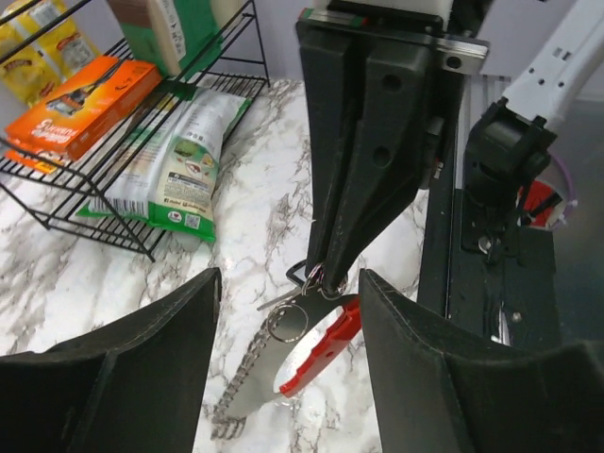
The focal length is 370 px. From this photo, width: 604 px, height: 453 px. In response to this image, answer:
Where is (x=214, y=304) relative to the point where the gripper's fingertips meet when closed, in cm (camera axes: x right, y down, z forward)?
(-2.7, 0.9, -1.1)

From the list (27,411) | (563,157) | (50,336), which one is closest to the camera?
(27,411)

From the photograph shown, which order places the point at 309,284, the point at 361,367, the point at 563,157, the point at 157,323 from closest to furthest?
the point at 157,323 < the point at 309,284 < the point at 361,367 < the point at 563,157

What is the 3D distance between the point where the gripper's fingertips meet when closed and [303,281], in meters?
0.080

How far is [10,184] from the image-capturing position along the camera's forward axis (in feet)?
2.068

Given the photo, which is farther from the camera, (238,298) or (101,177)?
(238,298)

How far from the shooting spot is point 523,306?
0.435 m

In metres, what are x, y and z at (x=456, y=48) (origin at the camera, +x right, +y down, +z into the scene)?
(0.057, -0.069, 0.139)

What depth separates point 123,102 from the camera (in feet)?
1.541

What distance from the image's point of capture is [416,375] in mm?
74

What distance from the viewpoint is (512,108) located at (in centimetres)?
41.0

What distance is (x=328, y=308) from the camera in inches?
8.50

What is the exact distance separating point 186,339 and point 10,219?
0.646 meters

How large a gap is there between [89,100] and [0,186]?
0.543 ft

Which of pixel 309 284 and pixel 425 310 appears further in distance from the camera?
pixel 309 284

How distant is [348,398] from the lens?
0.394 meters

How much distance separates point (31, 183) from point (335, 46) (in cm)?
68.2

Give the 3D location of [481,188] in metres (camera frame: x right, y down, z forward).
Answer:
(0.239, -0.058, 0.495)

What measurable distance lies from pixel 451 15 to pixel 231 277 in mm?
394

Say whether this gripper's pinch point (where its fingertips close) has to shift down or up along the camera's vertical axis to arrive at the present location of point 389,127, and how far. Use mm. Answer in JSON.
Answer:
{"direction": "up", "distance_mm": 61}

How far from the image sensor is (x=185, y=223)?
1.634 ft

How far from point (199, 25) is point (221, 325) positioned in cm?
40.0

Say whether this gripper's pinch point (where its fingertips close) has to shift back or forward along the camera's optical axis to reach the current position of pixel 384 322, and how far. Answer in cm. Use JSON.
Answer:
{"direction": "back", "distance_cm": 4.6}

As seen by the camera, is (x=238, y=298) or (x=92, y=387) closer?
(x=92, y=387)

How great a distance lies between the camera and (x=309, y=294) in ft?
0.668

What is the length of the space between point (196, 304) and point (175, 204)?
1.323ft

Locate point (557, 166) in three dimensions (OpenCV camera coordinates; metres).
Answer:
(0.384, -0.098, 0.556)
